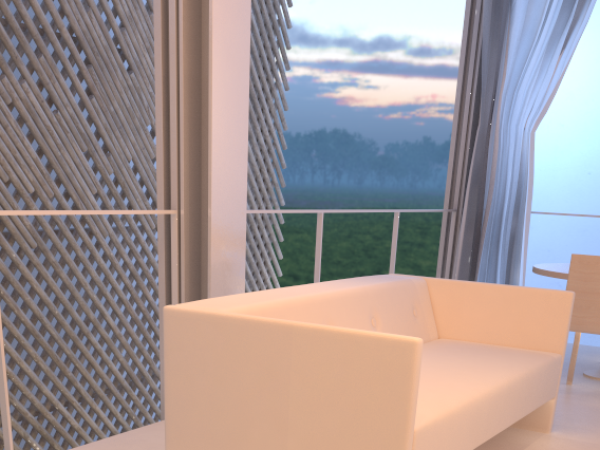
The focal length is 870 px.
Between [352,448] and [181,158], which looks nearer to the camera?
[352,448]

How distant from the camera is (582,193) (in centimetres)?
974

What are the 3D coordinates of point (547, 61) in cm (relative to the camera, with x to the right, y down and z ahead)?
(91, -55, 369)

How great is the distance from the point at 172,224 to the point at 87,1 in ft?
7.92

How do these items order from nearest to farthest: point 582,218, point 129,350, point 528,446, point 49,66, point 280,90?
point 528,446 → point 49,66 → point 129,350 → point 280,90 → point 582,218

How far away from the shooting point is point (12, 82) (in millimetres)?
3914

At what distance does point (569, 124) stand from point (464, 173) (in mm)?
6389

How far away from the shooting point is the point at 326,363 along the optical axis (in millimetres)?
1454

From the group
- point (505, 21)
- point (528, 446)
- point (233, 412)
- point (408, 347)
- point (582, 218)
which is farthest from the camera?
point (582, 218)

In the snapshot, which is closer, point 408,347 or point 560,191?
point 408,347

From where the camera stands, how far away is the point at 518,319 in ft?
7.45

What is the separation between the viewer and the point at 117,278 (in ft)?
15.3

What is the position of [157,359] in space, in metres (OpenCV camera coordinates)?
(-0.80, 0.71, 5.00)

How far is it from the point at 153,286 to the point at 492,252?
191 cm

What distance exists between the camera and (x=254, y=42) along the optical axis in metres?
5.82

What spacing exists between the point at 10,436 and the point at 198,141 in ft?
2.79

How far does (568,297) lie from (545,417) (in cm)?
30

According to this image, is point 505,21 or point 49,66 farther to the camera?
point 49,66

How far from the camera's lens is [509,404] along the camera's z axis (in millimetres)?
1855

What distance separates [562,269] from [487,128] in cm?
92

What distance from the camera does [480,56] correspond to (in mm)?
3810

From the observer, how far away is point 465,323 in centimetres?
234

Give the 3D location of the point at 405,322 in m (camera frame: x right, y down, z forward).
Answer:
(0.26, 0.23, 2.21)
